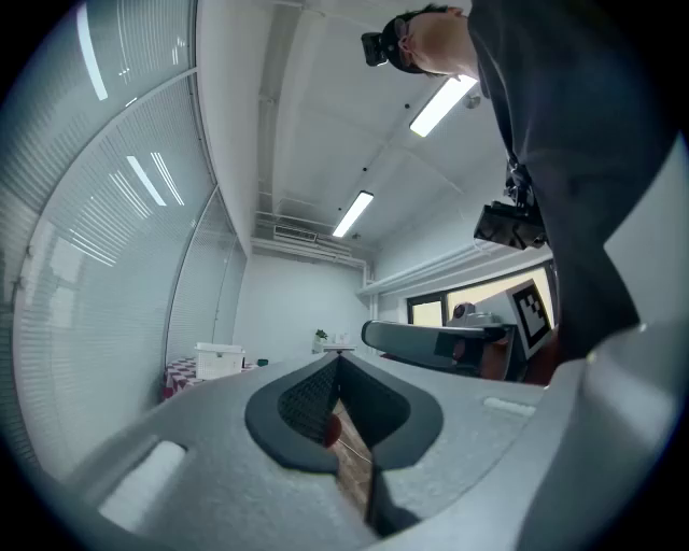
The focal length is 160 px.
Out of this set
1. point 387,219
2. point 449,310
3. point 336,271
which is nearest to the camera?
point 449,310

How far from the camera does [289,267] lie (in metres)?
4.024

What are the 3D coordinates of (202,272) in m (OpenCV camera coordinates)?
(-1.779, -0.002, 1.715)

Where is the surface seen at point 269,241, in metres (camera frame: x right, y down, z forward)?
(-1.610, -0.702, 3.421)

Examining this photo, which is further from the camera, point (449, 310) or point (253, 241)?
point (253, 241)

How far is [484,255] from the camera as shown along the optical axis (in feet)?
6.534

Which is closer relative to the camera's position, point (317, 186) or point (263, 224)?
point (317, 186)

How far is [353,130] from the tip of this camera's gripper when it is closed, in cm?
266.2

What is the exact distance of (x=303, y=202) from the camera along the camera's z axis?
310.6 centimetres

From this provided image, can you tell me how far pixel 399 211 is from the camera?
10.152ft

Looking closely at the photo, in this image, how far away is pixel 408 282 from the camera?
10.289 ft

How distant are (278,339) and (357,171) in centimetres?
374.0

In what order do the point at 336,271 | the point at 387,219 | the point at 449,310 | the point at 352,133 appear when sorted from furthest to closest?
the point at 336,271, the point at 387,219, the point at 449,310, the point at 352,133

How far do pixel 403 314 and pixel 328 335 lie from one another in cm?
186.2

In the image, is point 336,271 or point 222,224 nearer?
point 222,224

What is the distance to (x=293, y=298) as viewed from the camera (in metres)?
3.830

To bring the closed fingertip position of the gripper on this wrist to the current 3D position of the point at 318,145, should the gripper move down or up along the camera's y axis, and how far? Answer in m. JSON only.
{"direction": "up", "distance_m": 1.961}

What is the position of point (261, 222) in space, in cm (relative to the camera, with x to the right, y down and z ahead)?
(-192.3, -121.1, 355.2)

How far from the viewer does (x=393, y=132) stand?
5.833 ft

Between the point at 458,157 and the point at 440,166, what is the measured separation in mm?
306

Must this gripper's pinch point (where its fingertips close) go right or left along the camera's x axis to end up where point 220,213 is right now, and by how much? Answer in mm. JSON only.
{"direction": "left", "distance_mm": 1695}

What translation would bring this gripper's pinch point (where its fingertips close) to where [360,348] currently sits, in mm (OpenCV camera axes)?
(465, 1912, 3896)

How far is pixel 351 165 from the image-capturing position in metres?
2.329

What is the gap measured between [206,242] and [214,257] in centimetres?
43.5

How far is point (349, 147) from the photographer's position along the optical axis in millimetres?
2066

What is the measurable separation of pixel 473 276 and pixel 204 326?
409.8 cm

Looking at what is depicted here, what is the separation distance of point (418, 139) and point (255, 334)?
15.136 feet
